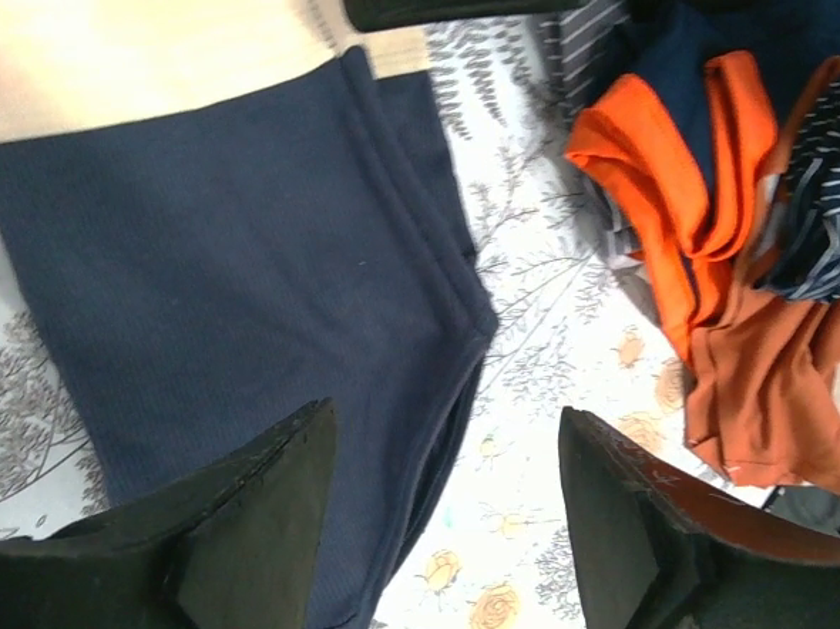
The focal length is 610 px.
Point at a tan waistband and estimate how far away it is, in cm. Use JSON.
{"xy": [69, 64], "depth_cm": 18.6}
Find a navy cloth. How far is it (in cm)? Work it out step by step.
Position in the image: (237, 235)
Edges: (89, 429), (493, 314)
Size in pixels = √((493 − 89)² + (429 − 314)²) = 420 px
Actual size ≈ 14.3 cm
Depth = focal length × actual size / size in pixels = 610 × 14.3 / 420 = 20.8 cm
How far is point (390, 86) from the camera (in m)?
0.224
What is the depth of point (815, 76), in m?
0.257
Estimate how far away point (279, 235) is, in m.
0.213
